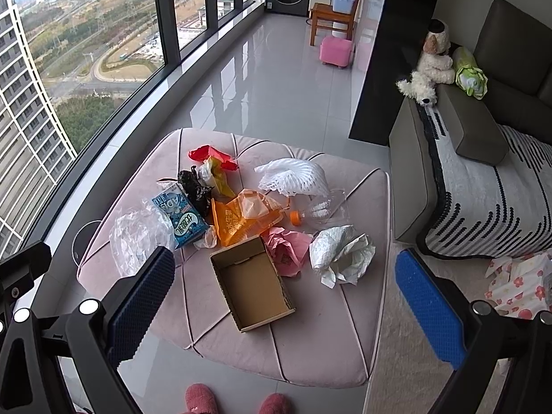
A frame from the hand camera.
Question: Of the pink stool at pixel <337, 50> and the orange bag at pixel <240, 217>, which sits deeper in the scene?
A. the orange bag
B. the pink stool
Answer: B. the pink stool

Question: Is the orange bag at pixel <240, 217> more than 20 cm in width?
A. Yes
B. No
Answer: B. No

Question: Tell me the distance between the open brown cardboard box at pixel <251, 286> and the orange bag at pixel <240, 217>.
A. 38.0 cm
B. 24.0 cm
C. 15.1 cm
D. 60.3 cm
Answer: C. 15.1 cm

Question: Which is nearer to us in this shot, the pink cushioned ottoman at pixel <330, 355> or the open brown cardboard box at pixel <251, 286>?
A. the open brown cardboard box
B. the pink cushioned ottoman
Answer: B. the pink cushioned ottoman

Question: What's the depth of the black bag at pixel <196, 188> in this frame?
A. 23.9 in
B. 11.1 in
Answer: A. 23.9 in

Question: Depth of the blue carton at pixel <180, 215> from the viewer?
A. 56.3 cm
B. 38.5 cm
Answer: A. 56.3 cm

